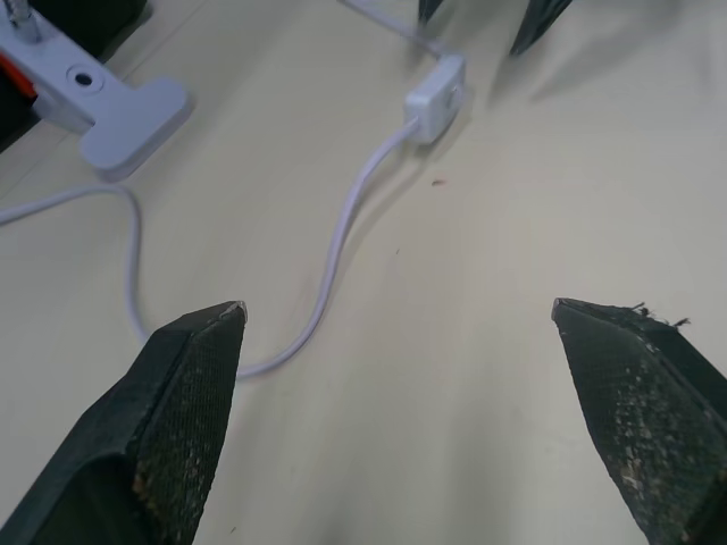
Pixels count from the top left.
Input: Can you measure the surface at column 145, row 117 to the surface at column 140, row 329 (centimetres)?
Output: It's about 14.1 centimetres.
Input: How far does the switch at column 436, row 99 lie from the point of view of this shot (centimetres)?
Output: It's about 21.9 centimetres away.
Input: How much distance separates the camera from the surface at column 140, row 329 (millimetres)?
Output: Roughly 207 millimetres from the viewpoint.
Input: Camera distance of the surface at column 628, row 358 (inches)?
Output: About 3.0 inches from the camera.
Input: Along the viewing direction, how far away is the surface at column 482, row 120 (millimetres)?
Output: It's about 251 millimetres away.
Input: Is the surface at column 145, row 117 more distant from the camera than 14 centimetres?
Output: Yes
